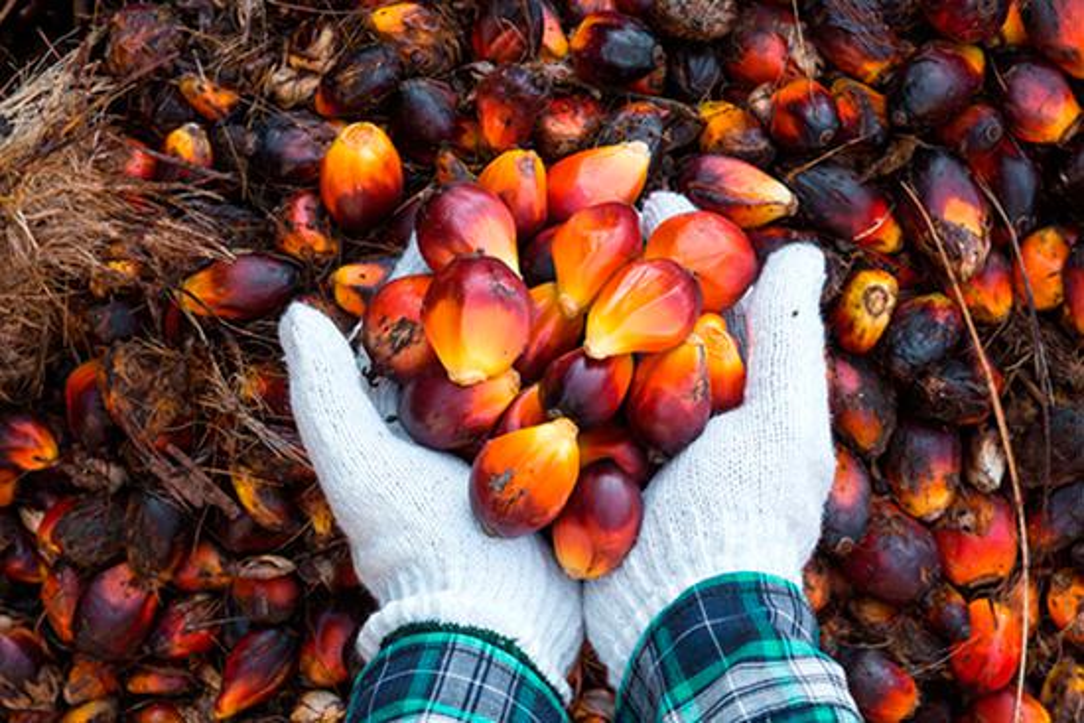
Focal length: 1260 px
How far do you reckon the glove cuff at (493, 623) is from the white knitted glove at (734, 465) (centimeters)? Just the number.
10.1
The fruit with orange tip at (947, 211) or the glove cuff at (493, 623), farther from camera?
fruit with orange tip
how far apart the fruit with orange tip at (947, 211) and pixel (316, 97)
Answer in centimeters. Just the number.
26.9
